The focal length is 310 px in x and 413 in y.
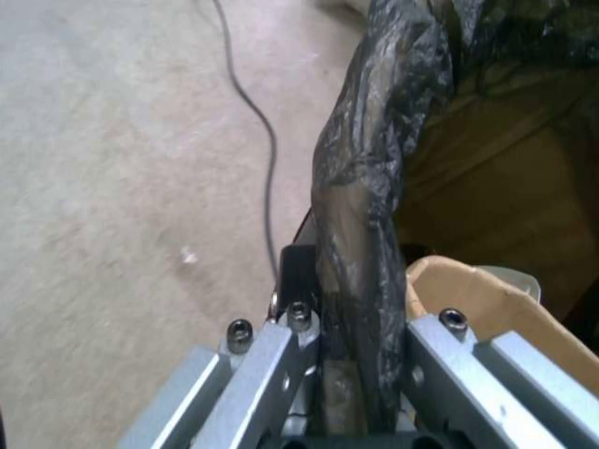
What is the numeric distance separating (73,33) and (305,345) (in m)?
0.797

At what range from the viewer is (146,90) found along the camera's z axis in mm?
591

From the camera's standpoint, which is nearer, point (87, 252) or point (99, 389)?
point (99, 389)

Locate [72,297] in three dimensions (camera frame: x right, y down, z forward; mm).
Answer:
(-309, 69, 411)

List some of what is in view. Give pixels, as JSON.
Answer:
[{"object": "brown paper bag", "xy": [499, 312]}]

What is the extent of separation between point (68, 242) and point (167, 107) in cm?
25.1

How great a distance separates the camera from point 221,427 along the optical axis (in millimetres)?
68

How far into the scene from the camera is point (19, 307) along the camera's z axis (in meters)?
0.397

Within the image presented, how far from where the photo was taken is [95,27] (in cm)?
65.2

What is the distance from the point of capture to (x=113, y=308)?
413 mm

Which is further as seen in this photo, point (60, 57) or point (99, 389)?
point (60, 57)

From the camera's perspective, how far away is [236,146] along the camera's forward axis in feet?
1.839

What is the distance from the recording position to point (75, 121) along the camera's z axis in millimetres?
537

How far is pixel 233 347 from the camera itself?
3.76 inches

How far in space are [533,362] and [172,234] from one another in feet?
1.543

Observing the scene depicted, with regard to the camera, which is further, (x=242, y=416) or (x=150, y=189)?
(x=150, y=189)

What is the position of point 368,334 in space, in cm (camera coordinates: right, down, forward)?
(2.2, 2.4, 9.3)

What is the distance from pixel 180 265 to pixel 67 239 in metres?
0.169
